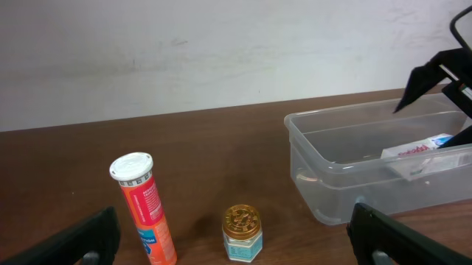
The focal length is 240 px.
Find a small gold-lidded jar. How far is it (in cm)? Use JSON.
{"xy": [241, 218], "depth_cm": 24.6}
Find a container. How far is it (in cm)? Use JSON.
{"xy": [341, 136], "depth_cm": 37.4}
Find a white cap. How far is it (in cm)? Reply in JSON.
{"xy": [131, 165], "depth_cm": 19.7}
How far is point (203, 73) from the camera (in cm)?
58.3
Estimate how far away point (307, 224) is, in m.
0.298
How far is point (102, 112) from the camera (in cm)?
59.8
